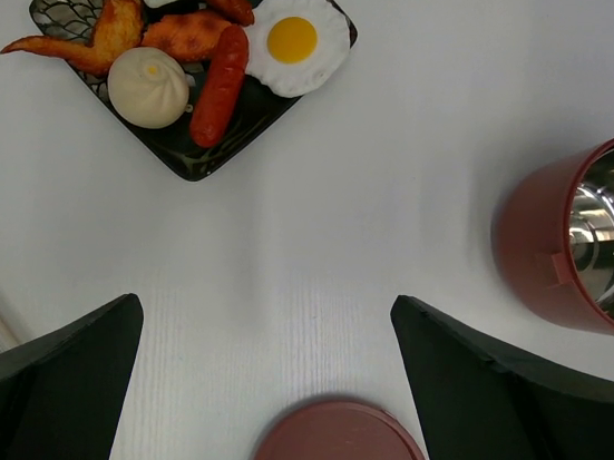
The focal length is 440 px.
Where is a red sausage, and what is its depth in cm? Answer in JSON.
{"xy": [225, 75], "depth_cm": 32.6}
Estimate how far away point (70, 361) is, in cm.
9.7
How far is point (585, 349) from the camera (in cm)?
37.6
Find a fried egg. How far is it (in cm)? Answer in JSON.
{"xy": [300, 41], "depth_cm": 34.1}
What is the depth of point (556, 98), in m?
0.39
